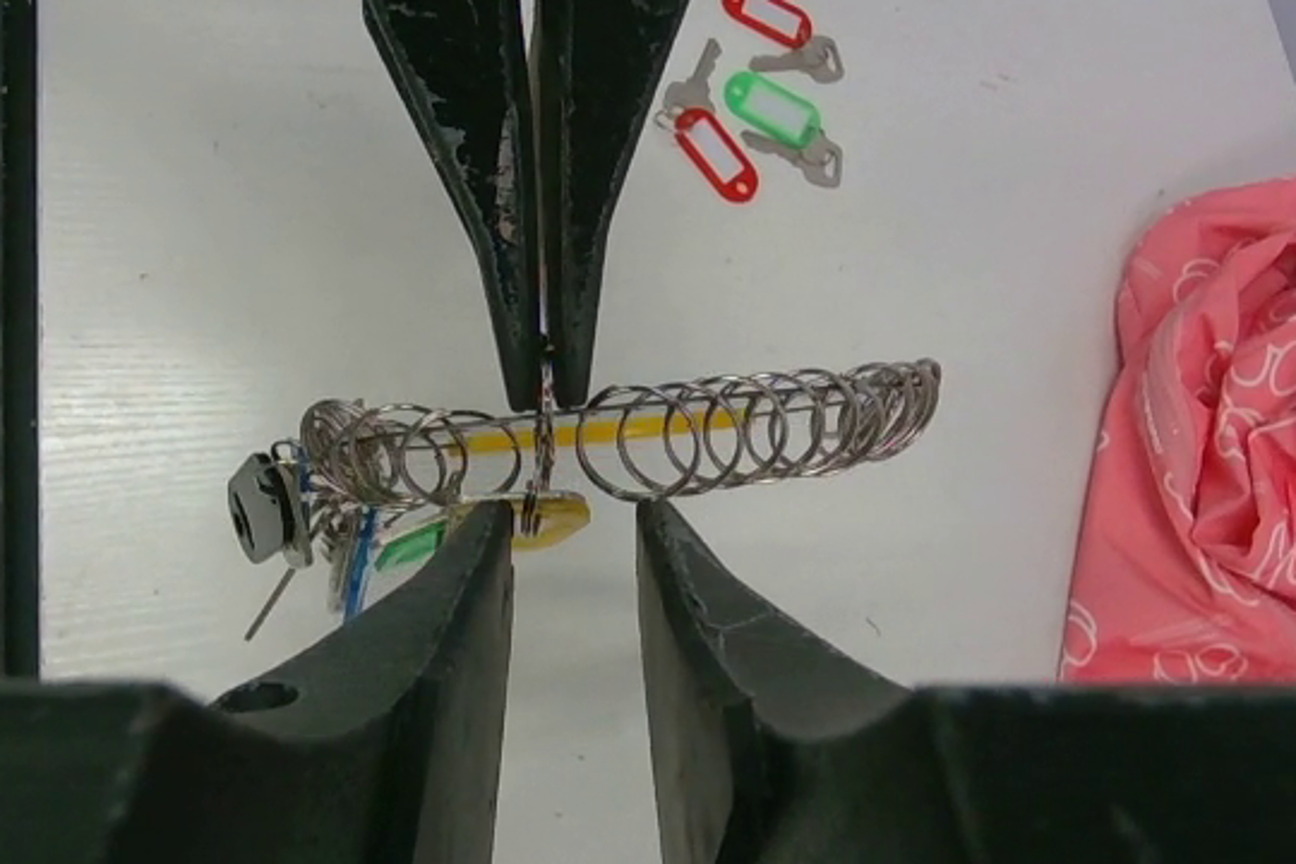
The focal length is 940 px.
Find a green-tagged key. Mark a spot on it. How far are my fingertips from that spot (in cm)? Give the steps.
Where the fingertips would meet: at (576, 517), depth ~ 14.9 cm
Green-tagged key: at (766, 106), depth ~ 43.5 cm
Forward = object depth - fingertip depth = 43.5 - 14.9 = 28.6 cm
Right of the fingertips ~ 8.5 cm
Down from the fingertips ~ -15.8 cm
Distance = sqrt(forward**2 + right**2 + down**2) = sqrt(28.6**2 + 8.5**2 + (-15.8)**2) = 33.8 cm
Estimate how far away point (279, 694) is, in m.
0.073
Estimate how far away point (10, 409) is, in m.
0.303
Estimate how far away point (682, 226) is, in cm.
40.5
